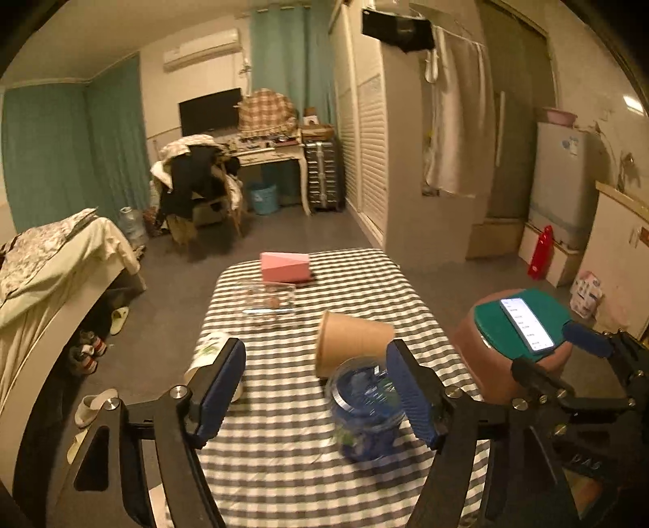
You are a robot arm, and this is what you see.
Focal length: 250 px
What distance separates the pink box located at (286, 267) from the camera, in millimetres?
approx. 486 millimetres
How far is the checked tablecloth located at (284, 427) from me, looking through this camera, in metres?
approx. 0.255 metres
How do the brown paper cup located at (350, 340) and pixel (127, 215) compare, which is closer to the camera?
the brown paper cup located at (350, 340)
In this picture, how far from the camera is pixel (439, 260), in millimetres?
approx. 1487 millimetres
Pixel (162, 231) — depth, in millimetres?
approx. 2415 millimetres
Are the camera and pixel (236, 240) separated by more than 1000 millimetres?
yes
